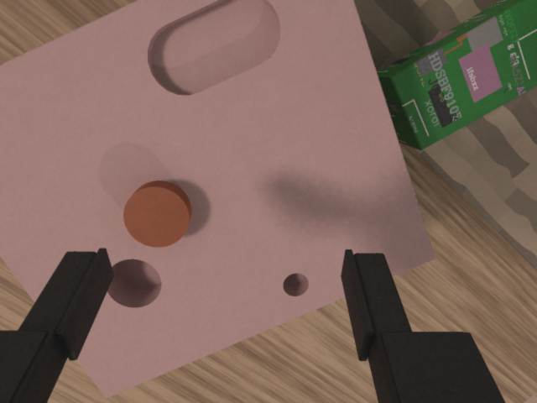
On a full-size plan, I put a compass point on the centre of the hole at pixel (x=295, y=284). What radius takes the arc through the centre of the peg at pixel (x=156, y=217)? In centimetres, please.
7
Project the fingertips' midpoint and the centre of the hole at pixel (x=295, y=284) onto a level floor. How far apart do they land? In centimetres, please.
6
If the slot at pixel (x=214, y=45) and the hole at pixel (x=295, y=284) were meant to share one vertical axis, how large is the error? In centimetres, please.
11
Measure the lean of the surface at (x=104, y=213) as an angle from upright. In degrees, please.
90
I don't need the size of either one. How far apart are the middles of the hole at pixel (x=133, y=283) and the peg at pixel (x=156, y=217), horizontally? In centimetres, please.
4
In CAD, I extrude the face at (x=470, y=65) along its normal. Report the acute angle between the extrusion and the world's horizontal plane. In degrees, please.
90
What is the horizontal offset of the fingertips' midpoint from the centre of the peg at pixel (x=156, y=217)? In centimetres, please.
3
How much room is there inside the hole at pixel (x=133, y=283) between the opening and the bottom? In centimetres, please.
2
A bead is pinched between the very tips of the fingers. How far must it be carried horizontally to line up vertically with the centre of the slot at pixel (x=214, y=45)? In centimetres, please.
6
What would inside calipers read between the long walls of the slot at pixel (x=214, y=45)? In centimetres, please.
3
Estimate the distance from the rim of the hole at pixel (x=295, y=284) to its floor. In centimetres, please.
1
